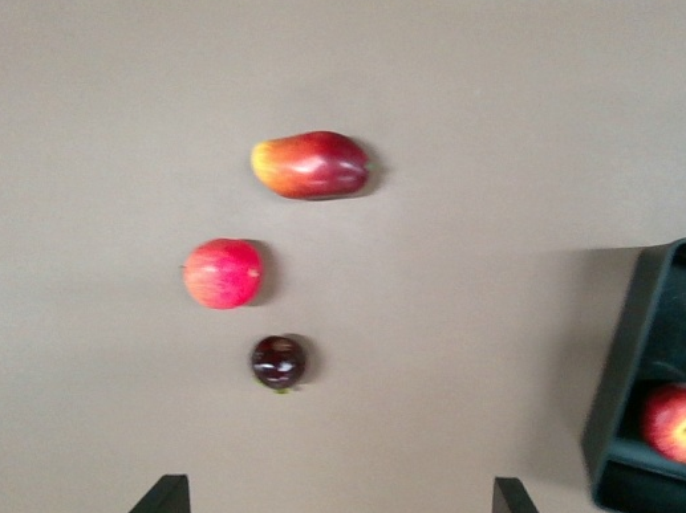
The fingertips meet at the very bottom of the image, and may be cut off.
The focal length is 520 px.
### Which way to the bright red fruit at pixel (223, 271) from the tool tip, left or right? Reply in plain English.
left

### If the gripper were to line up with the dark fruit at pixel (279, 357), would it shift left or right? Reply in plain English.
I'd say left.

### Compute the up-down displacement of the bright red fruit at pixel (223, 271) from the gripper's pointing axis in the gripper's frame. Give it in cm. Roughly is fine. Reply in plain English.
Jog 7 cm up.

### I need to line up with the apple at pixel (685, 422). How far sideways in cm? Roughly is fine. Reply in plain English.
29 cm right or so.

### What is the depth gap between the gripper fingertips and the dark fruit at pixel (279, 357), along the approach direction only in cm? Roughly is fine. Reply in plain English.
37 cm ahead.

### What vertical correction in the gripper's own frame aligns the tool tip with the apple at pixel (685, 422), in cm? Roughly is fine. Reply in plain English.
It's 6 cm down.

